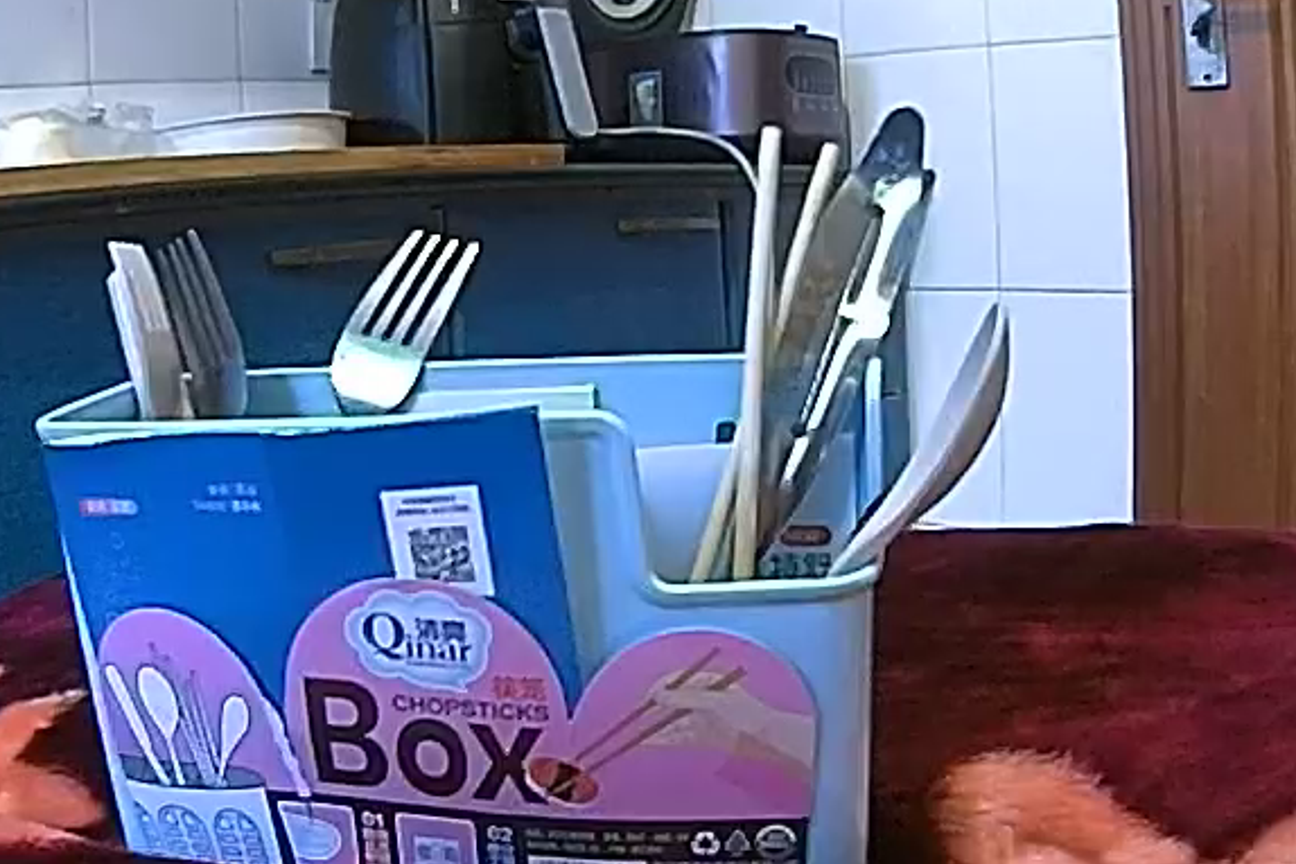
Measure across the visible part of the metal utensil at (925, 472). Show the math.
True size ≈ 5.4 cm
Endpoints: (869, 564), (1008, 342)
Size in the image = √((1008 − 869)² + (564 − 342)²) = 262 px
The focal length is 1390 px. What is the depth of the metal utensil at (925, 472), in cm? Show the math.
Distance from the camera = focal length × true size ÷ size in the image = 1390 × 5.4 ÷ 262 = 28.6 cm
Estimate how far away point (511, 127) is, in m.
1.333
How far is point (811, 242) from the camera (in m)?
0.316
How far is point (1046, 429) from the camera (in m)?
1.608
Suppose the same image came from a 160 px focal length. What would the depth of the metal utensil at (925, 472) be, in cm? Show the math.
Distance from the camera = focal length × true size ÷ size in the image = 160 × 5.4 ÷ 262 = 3.3 cm
